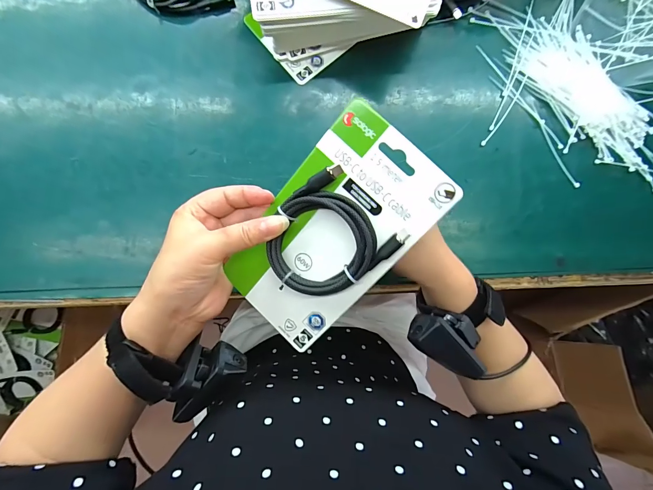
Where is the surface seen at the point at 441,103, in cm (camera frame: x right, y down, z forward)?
(13.1, -16.0, 36.4)

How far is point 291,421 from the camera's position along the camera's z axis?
244 mm

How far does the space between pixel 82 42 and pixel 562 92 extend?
0.528 m

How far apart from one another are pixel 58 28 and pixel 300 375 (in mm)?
438

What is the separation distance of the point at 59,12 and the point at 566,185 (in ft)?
1.922

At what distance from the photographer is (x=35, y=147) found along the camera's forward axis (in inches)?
12.89

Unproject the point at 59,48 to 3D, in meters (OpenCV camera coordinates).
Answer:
(-0.279, -0.205, 0.334)

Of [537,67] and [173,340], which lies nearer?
[173,340]

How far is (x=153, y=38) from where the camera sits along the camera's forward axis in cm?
34.5

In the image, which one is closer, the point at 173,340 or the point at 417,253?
the point at 173,340

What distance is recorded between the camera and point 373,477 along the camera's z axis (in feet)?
0.691

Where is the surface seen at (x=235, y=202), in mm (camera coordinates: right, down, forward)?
(-72, -34, 254)

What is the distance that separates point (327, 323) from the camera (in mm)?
257

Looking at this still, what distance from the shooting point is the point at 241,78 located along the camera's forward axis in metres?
0.353

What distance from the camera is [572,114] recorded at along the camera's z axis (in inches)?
14.37

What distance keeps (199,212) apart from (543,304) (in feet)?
3.262

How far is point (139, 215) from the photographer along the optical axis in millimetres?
334

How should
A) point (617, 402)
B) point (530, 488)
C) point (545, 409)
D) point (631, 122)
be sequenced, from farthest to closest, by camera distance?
point (617, 402) → point (631, 122) → point (545, 409) → point (530, 488)

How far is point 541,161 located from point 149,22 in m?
0.464

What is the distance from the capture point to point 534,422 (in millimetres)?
287

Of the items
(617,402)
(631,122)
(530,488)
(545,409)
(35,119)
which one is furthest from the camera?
(617,402)

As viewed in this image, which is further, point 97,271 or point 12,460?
point 97,271

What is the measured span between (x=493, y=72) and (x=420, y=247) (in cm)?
25.2
